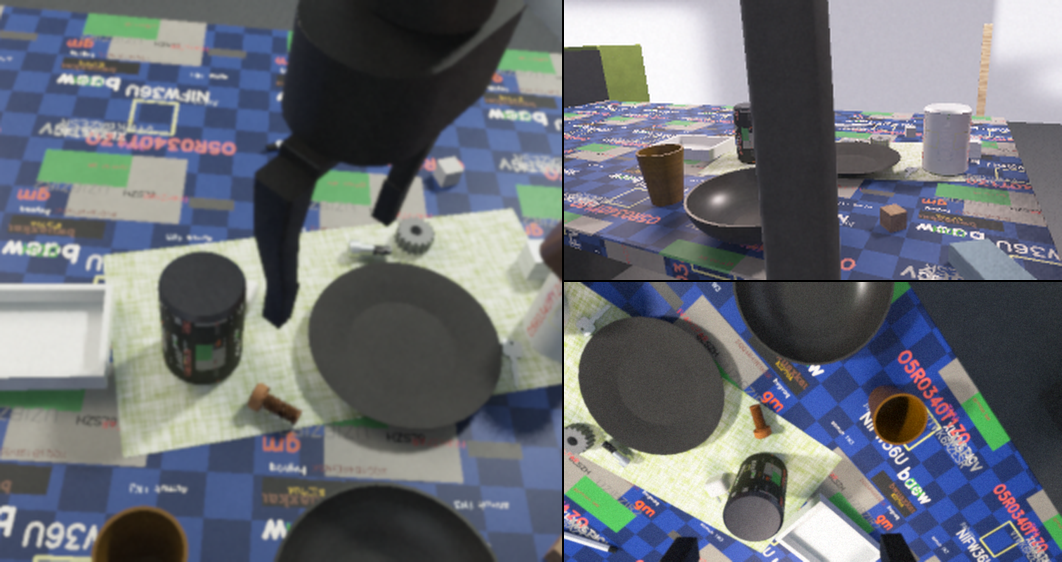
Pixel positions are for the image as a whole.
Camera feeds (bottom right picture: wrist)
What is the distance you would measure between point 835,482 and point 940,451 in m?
0.166

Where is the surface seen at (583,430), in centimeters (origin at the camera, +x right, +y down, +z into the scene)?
(-31.7, 1.2, 43.1)

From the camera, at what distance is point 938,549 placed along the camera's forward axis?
0.541 m

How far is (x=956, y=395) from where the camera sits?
0.443m

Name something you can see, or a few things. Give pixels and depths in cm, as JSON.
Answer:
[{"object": "charger", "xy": [717, 485], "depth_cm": 45.6}, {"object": "bolt", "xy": [759, 422], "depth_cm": 42.8}, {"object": "bowl", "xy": [813, 317], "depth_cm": 39.7}, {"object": "plate", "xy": [651, 385], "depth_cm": 42.2}, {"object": "can", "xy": [757, 498], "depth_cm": 36.5}, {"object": "tray", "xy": [826, 534], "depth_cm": 51.8}]

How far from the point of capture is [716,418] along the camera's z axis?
42.5cm

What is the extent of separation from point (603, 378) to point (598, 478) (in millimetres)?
164

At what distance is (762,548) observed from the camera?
52.8cm

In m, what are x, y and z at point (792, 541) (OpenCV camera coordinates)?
(-0.034, 0.197, 0.515)

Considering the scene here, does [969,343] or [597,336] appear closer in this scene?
[597,336]

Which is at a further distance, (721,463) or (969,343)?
(969,343)

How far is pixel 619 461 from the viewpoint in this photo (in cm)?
45.0

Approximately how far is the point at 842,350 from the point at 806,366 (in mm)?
61

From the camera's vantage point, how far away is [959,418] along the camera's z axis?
455 millimetres

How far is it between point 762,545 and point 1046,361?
54.71 inches

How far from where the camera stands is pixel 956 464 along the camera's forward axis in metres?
0.482

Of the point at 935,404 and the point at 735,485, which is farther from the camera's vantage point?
the point at 935,404

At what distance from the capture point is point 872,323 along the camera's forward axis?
37.4cm
